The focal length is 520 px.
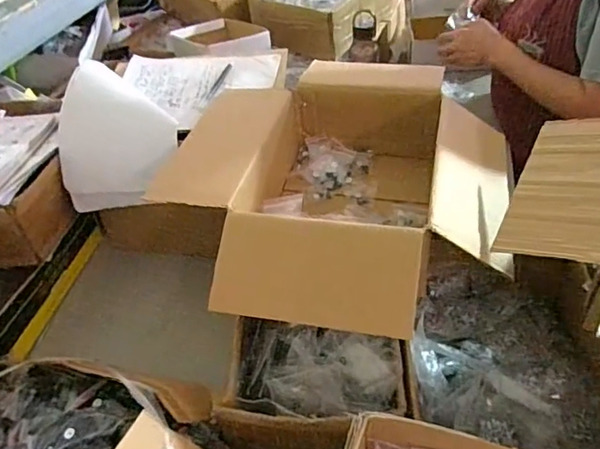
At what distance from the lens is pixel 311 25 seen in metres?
1.198

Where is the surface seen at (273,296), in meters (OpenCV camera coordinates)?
(-0.032, 0.088, 0.639)

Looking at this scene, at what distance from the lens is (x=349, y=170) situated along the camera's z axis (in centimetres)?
85.2

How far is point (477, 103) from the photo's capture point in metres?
1.274

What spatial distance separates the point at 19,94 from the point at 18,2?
0.182 meters

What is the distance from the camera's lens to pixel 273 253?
637 mm

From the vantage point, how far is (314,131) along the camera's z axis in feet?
2.996

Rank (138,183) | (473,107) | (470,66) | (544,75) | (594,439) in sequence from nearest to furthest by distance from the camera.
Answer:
(594,439) → (138,183) → (544,75) → (470,66) → (473,107)

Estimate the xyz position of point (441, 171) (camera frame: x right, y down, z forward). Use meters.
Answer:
(0.181, -0.068, 0.662)

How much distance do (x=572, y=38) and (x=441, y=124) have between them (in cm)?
40.0

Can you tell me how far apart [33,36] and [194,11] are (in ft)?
1.705

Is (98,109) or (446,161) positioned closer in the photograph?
(446,161)

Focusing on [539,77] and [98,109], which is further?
[539,77]

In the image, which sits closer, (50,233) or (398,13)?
(50,233)

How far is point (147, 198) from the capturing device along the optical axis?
2.229 feet

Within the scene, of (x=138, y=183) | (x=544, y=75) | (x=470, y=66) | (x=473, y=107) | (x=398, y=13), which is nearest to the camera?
(x=138, y=183)

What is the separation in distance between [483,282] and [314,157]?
335 millimetres

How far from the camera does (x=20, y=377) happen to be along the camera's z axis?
2.221 ft

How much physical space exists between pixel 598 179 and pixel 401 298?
263 mm

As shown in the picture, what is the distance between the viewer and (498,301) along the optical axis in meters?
0.754

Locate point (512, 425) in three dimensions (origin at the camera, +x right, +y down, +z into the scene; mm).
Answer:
(240, 226, 590)

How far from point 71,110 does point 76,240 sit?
0.230 metres

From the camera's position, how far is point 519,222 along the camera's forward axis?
0.606 metres
